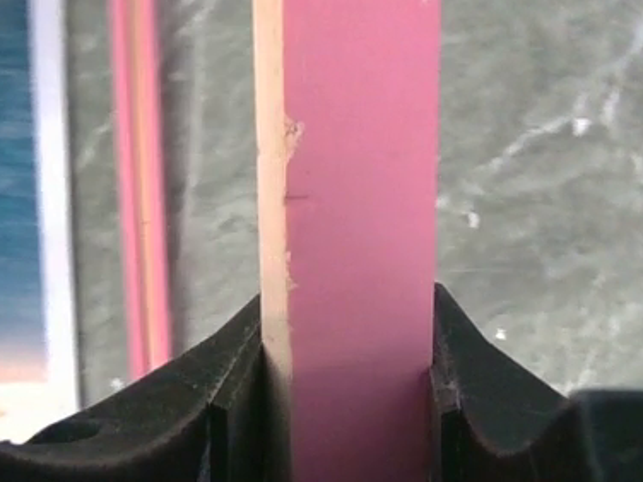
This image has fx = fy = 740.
Operator: Distance of the point at [476, 36] from the lens?
Robot: 14.7 in
Operator: Quick one: depth of the point at [224, 14]?
Robot: 15.3 in
Operator: What depth does the camera see the point at [542, 72] at?
Robot: 14.7 in
Operator: If I drew a straight line from the point at [476, 36] to the point at [342, 69], how long would it be?
Robot: 12.4 in
Operator: Using depth, how far is the point at [224, 14] from the point at [28, 397]?
Robot: 10.0 in
Operator: What is the depth value of the point at [342, 69]?
Robot: 3.2 in
